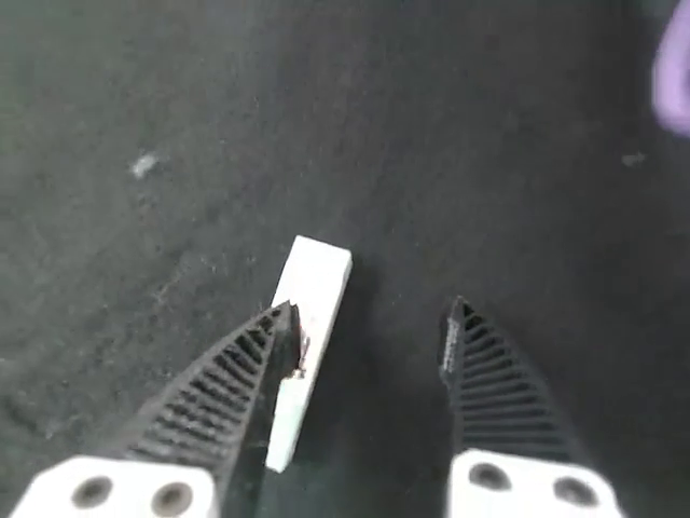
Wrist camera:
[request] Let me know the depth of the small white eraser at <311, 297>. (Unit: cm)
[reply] 14.2 cm.
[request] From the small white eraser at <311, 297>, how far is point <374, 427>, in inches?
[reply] I get 1.8 in.
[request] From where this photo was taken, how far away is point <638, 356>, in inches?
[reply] 5.9 in.
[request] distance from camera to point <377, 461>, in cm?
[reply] 14.9 cm, roughly.
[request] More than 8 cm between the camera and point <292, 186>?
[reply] Yes.
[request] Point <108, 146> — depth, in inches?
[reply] Close to 7.1 in.
